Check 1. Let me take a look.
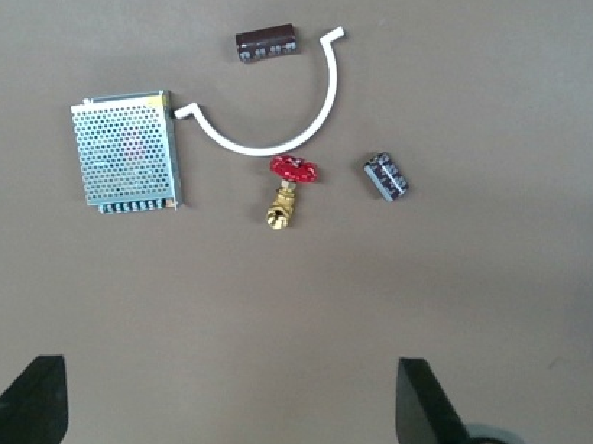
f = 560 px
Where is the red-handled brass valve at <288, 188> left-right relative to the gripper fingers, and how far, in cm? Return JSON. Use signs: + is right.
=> {"right_cm": 3.3}
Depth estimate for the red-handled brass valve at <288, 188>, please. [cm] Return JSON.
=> {"value_cm": 60.9}
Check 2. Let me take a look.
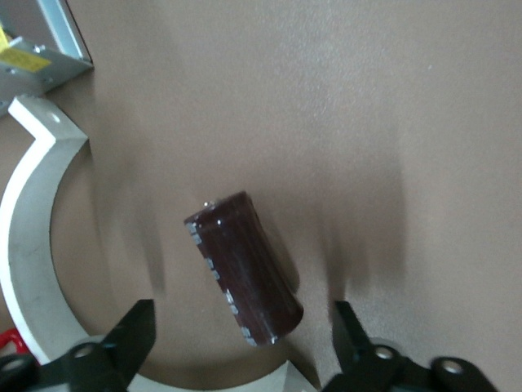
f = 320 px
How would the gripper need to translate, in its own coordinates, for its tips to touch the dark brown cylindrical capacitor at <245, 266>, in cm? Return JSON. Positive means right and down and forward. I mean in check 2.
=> {"right_cm": 0.3, "down_cm": -3.7, "forward_cm": -3.1}
